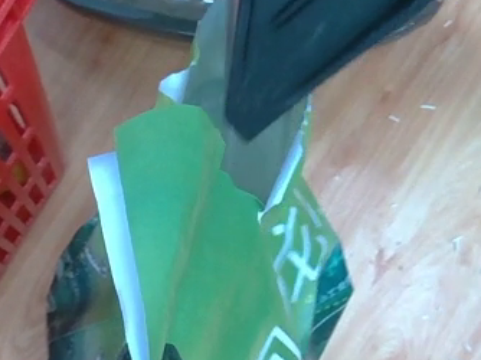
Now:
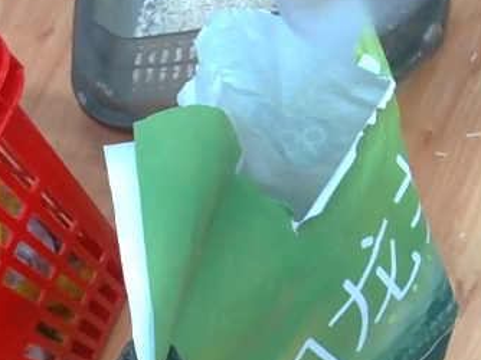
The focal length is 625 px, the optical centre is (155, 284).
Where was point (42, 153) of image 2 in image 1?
[21, 56]
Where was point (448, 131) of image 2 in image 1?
[405, 96]
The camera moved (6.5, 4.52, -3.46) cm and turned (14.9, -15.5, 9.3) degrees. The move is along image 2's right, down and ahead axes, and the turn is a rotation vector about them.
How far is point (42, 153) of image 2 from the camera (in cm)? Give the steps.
Match in image 1: (21, 56)
Lens distortion: small
Corrected for the turn = (21, 56) rotated by (-14.9, 15.5, -9.3) degrees = (175, 240)
Shift in x = 175 - 42 = 133 px
Pixels from centre = 175 - 155 = 20 px
Depth = (focal length * move right - pixels from centre * move ahead) / shift = (625 * 6.5 - 20 * (-3.46)) / 133 = (4062.5 - (-69.2)) / 133 = 4131.7 / 133 = 31.1 cm
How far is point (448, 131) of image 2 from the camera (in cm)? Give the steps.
Match in image 1: (405, 96)
Lens distortion: small
Corrected for the turn = (405, 96) rotated by (-14.9, 15.5, -9.3) degrees = (583, 194)
Shift in x = 583 - 448 = 135 px
Pixels from centre = 583 - 155 = 428 px
Depth = (focal length * move right - pixels from centre * move ahead) / shift = (625 * 6.5 - 428 * (-3.46)) / 135 = (4062.5 - (-1480.88)) / 135 = 5543.38 / 135 = 41.1 cm
